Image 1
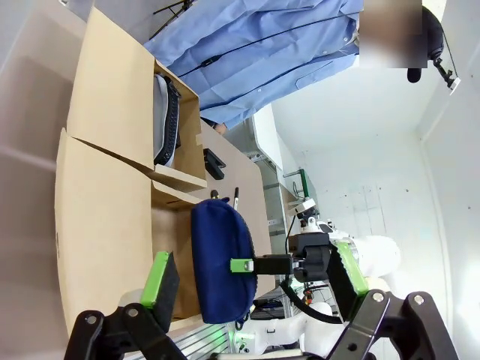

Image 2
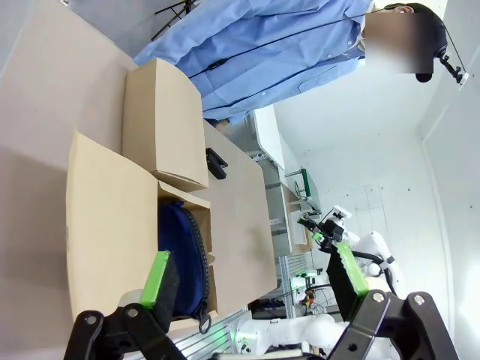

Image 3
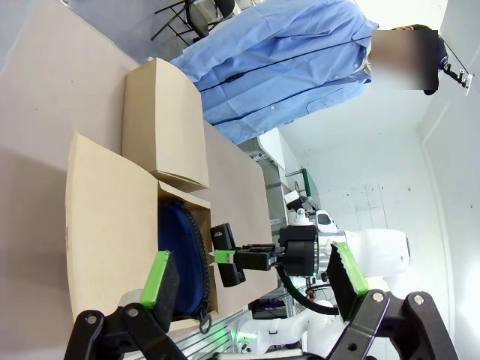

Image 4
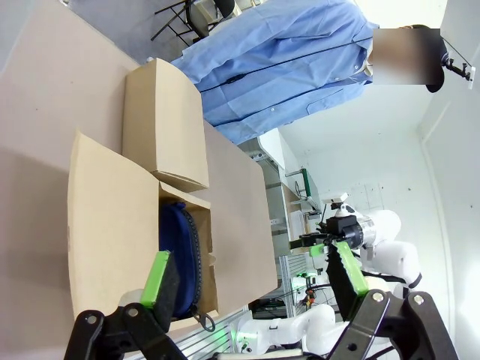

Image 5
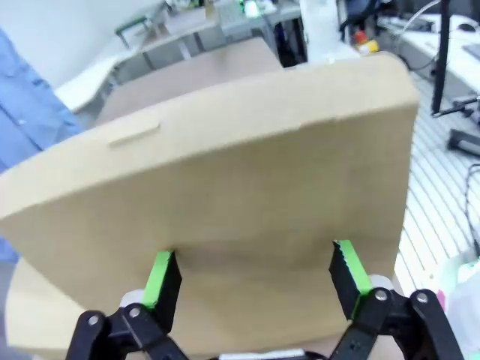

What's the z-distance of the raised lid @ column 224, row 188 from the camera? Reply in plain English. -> The raised lid @ column 224, row 188 is at a depth of 3.8 inches.
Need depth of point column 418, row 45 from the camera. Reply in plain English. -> From the viewpoint of this photo, point column 418, row 45 is 27.3 inches away.
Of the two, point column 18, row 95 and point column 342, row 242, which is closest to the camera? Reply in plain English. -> In the comparison between point column 18, row 95 and point column 342, row 242, the closer to the camera is point column 342, row 242.
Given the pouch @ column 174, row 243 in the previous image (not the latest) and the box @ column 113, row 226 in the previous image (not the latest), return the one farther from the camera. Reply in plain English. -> Between the pouch @ column 174, row 243 in the previous image (not the latest) and the box @ column 113, row 226 in the previous image (not the latest), the one lying at greater depth is the pouch.
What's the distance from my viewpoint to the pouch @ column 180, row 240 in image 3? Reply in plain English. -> The depth of the pouch @ column 180, row 240 in image 3 is 18.6 inches.
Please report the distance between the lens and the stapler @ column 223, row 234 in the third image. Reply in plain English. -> The stapler @ column 223, row 234 in the third image lies at roughly 19.3 inches from the camera.
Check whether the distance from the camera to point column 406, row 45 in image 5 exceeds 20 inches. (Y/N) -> Y
